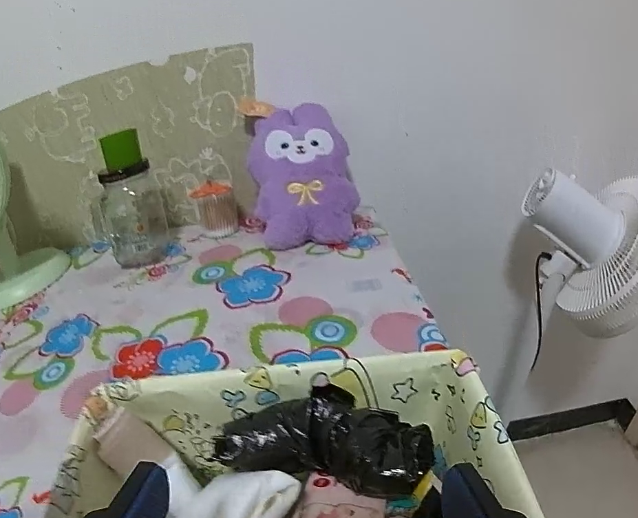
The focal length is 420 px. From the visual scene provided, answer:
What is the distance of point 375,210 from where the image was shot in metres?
0.70

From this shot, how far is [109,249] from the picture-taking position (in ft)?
2.06

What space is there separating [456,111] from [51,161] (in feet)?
2.16

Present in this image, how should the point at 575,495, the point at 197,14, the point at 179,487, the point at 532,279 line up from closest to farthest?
1. the point at 179,487
2. the point at 197,14
3. the point at 532,279
4. the point at 575,495

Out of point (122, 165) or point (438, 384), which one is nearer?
point (438, 384)

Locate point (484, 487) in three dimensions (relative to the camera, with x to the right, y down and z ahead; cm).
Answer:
(4.0, 5.2, 8.4)

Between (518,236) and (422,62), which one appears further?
(518,236)

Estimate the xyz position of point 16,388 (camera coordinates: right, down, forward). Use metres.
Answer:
(-0.307, 0.113, 0.334)

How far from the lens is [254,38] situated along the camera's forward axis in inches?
22.35

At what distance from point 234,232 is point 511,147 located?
0.49 meters

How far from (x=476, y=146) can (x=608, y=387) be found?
0.86 metres

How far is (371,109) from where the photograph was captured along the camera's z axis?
2.077ft

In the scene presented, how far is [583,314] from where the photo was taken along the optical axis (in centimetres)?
55.0

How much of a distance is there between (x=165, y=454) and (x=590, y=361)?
1110mm

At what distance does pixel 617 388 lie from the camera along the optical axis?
1.01 meters

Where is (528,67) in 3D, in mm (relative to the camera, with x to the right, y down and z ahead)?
(349, -346, 610)

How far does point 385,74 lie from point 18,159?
60.7 cm

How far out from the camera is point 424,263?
75.7cm

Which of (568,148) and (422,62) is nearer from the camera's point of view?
(422,62)

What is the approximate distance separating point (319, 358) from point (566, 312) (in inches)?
18.31

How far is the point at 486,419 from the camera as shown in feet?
0.53

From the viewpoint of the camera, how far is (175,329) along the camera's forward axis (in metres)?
0.41

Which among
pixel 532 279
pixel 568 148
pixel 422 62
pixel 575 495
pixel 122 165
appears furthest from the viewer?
pixel 575 495
